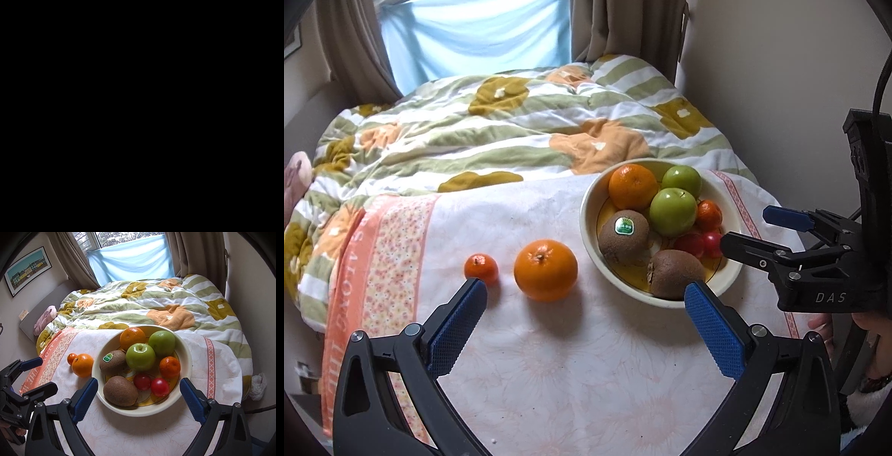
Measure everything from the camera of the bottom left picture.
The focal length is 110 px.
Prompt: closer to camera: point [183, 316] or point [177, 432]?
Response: point [177, 432]

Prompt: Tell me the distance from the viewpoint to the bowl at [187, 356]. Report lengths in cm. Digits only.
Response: 17.8

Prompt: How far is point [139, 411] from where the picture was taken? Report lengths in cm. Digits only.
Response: 14.8

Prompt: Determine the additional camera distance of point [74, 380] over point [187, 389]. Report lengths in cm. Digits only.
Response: 15.6

